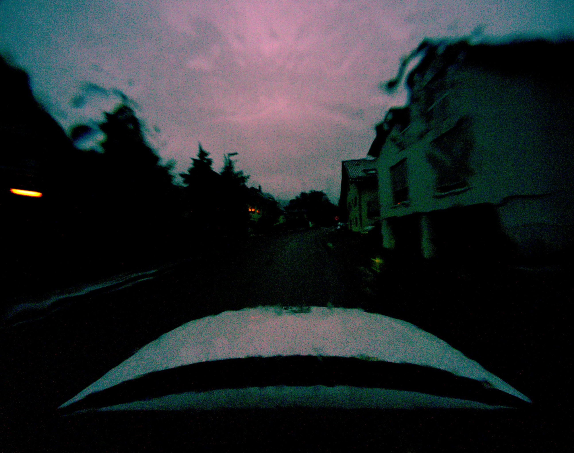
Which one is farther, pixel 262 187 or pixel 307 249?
pixel 262 187

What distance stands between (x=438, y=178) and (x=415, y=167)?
5.17 feet

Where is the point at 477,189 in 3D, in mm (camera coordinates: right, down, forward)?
(5949, -1124, 6855)

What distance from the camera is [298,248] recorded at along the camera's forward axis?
14.8 metres

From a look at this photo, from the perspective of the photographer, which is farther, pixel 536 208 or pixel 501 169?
pixel 501 169

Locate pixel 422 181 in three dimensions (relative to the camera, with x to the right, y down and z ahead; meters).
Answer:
(5.87, -1.90, 9.57)

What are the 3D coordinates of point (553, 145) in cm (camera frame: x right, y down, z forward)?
(641, -191, 524)

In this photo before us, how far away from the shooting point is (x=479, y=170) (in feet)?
22.3

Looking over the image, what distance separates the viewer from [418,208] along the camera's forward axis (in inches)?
389

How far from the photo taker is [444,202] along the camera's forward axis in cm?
831

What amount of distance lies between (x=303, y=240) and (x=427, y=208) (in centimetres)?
1315

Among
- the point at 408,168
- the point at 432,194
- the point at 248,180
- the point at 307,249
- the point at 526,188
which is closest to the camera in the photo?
the point at 526,188

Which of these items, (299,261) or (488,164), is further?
(299,261)

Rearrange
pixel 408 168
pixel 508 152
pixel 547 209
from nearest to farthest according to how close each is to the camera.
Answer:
pixel 547 209, pixel 508 152, pixel 408 168

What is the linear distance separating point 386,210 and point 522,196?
7.42 metres

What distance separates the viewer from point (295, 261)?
932 centimetres

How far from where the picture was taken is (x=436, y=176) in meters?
8.79

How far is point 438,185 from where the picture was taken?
875 cm

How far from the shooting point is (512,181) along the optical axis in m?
5.82

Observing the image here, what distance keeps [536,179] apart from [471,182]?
1786 millimetres

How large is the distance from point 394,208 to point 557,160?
6923 millimetres

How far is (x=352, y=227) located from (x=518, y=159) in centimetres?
2454

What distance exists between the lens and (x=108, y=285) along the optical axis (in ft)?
18.5
